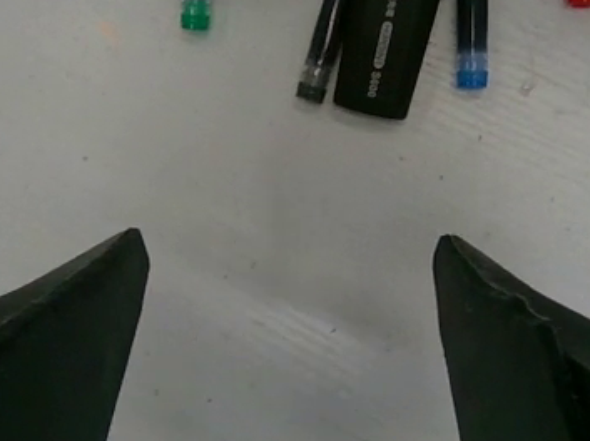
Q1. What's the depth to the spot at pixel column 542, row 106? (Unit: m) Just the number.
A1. 0.202

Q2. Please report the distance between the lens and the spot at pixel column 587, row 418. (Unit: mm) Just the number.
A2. 71

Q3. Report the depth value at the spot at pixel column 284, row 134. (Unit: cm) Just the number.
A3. 21.9

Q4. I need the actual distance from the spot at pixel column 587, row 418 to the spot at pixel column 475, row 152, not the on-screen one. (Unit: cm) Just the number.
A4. 14.5

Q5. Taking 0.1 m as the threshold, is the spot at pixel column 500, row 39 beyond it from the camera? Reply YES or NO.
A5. YES

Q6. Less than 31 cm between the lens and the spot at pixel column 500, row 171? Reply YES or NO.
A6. YES

